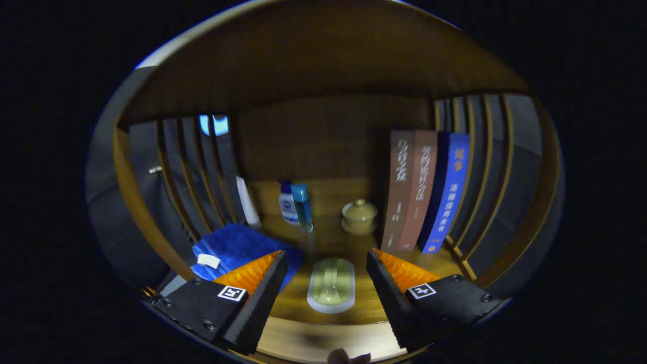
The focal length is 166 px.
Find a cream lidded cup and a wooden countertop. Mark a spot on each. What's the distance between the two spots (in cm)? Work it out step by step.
Cream lidded cup: pixel (359, 217), depth ≈ 34.5 cm
Wooden countertop: pixel (329, 238), depth ≈ 37.0 cm
Gap across the image ≈ 9.1 cm
Depth gap = 37.0 − 34.5 = 2.5 cm
Distance = √(gap across the image² + depth gap²) = √(9.1² + 2.5²) = 9.4 cm
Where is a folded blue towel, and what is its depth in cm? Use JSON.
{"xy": [236, 251], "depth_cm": 24.6}
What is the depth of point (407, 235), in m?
0.279
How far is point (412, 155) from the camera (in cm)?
21.6
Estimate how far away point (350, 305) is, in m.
0.180
